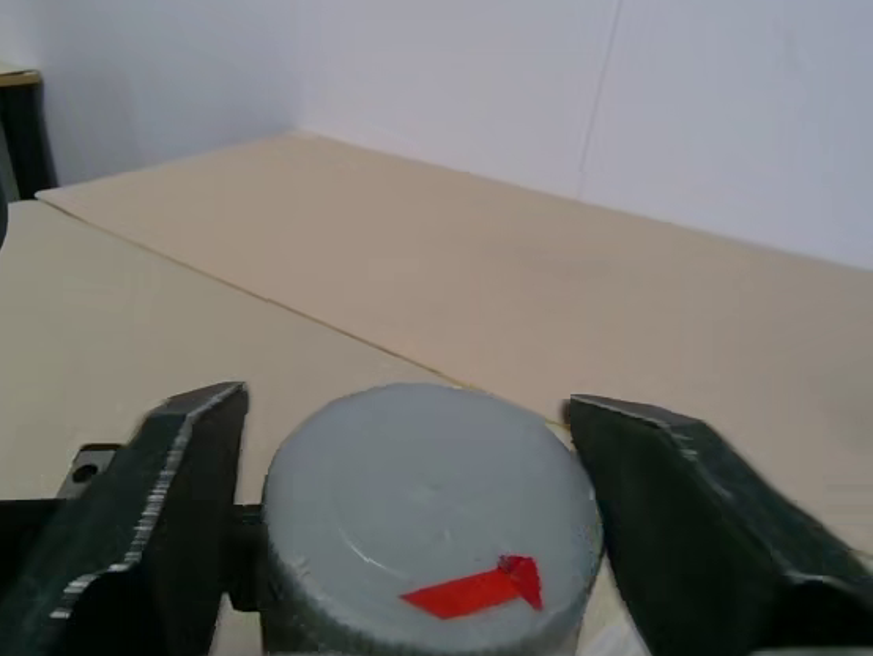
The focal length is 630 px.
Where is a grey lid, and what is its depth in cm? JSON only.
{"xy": [402, 491], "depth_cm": 8.1}
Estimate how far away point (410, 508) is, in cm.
7.9
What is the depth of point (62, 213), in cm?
58.9
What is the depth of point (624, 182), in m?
0.672
